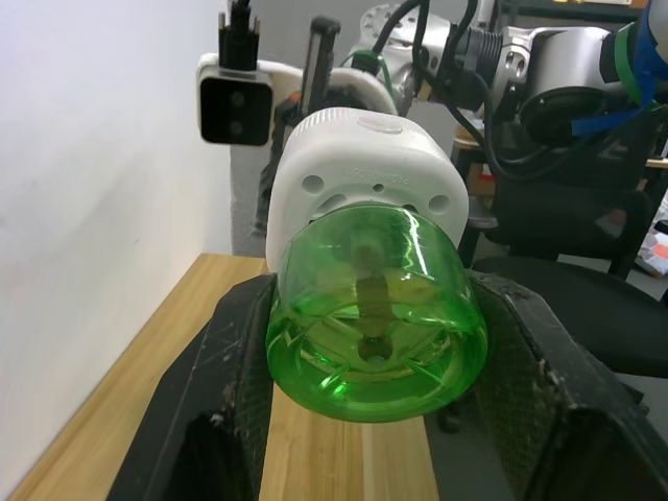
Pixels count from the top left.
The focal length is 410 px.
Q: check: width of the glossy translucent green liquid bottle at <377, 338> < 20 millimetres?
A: Nope.
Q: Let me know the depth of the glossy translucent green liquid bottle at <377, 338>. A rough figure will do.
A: Its depth is about 8 centimetres.
